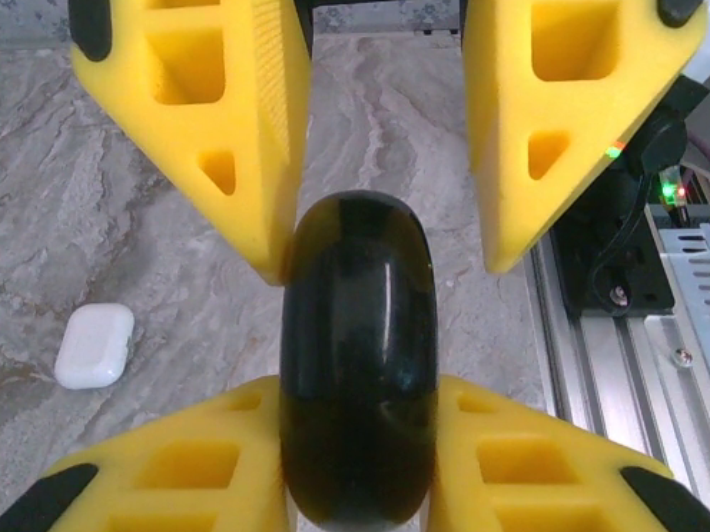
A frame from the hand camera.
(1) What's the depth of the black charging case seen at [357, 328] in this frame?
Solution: 6.3 centimetres from the camera.
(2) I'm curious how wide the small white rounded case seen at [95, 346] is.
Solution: Roughly 4.6 centimetres.
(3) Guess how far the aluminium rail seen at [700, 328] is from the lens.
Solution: Depth: 36.6 centimetres.
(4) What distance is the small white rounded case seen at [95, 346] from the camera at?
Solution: 36.7 centimetres from the camera.
